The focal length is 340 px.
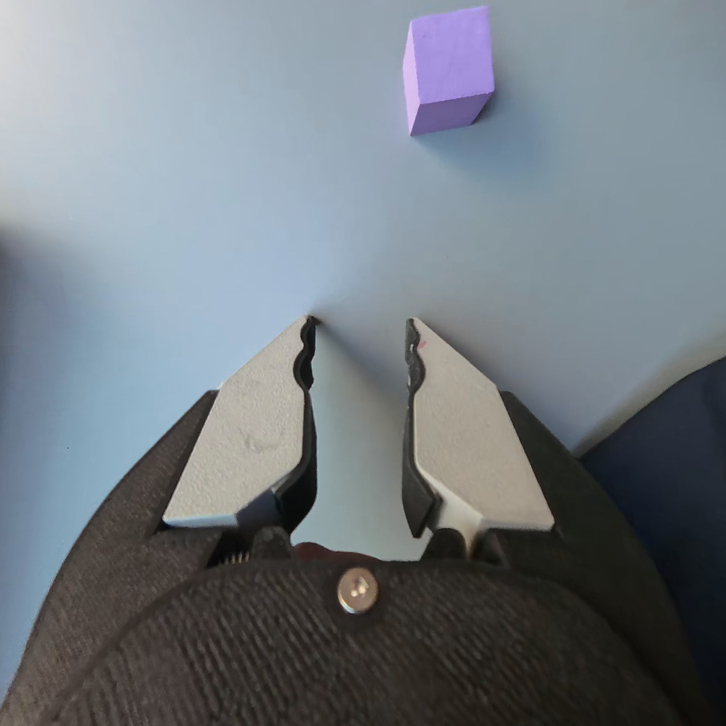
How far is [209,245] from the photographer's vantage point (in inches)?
5.75

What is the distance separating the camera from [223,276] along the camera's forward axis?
0.15 meters

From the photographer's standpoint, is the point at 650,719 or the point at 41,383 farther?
the point at 41,383

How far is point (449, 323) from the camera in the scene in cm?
15.5

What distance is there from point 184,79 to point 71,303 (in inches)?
4.21

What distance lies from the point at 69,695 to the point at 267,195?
0.15 m

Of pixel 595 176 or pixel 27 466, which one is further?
pixel 27 466

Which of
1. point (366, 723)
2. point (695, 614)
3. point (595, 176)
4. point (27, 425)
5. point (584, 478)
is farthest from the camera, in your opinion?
point (27, 425)

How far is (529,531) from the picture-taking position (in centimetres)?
6.2

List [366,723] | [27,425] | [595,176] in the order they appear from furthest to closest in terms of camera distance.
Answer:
1. [27,425]
2. [595,176]
3. [366,723]

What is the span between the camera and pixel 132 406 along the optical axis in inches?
6.40

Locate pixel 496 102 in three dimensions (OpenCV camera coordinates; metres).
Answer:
(0.054, -0.106, 0.134)

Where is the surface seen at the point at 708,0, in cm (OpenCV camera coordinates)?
(13.1, -13.8, 12.5)

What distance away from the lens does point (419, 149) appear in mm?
138

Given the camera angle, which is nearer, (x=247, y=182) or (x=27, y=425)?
(x=247, y=182)

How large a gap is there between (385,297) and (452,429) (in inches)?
3.30

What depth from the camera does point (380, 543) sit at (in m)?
0.18

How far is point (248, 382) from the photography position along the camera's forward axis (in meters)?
0.10

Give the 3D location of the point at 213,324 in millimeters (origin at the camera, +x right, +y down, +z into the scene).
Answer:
(-68, -18, 154)

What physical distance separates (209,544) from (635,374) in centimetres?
18.5

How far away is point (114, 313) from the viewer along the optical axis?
0.500ft

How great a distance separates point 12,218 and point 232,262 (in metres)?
0.10

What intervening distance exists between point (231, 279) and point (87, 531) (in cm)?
11.1
